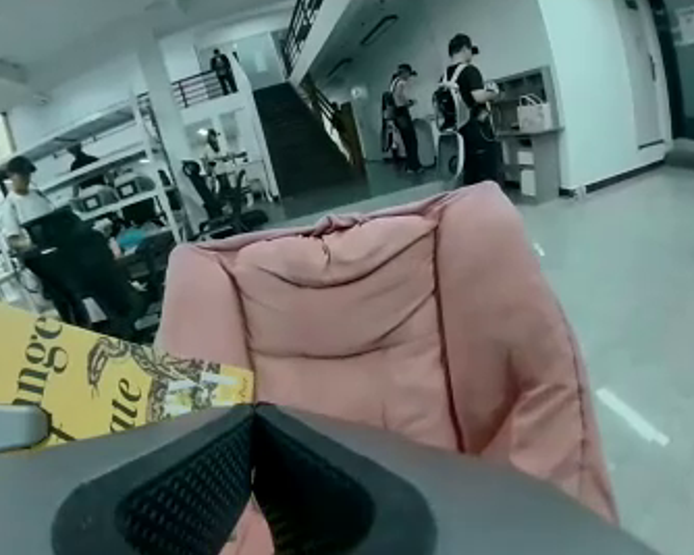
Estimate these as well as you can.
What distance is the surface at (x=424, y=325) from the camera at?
Roughly 544 mm
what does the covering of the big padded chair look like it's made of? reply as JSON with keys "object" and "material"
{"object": "padded chair", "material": "fabric"}
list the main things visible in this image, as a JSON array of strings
["pink padded chair", "yellow printed item with black lettering", "black and grey gripper", "people", "staircase", "shelving", "backpacks", "handbag"]
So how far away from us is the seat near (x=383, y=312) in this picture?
Roughly 545 mm
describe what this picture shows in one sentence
A gripper camera view of a pink padded chair with a yellow printed item beside it, in a bright indoor space with several people, shelves and a staircase in the background.
